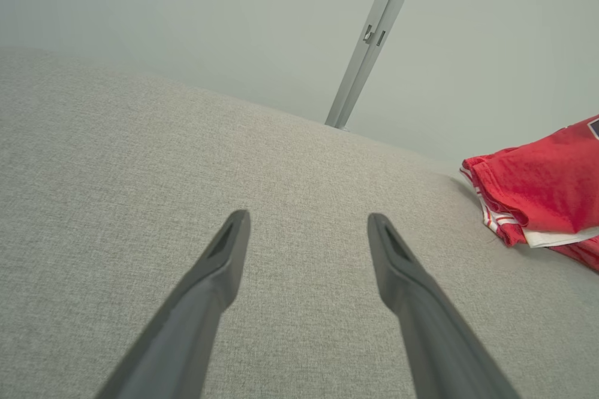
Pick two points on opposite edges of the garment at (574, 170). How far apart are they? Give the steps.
Physical size: about 12.8 cm
Opposite edges: (560, 130), (595, 226)
Size in the image = sqrt((595 - 560)^2 + (226 - 130)^2) = 102 px
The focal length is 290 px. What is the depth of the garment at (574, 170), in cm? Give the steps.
Depth = focal length * physical size / size in the image = 290 * 12.8 / 102 = 36.4 cm
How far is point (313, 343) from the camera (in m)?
0.191
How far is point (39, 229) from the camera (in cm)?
18.2
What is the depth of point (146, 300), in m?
0.175
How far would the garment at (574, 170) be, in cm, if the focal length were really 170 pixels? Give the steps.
Depth = focal length * physical size / size in the image = 170 * 12.8 / 102 = 21.3 cm
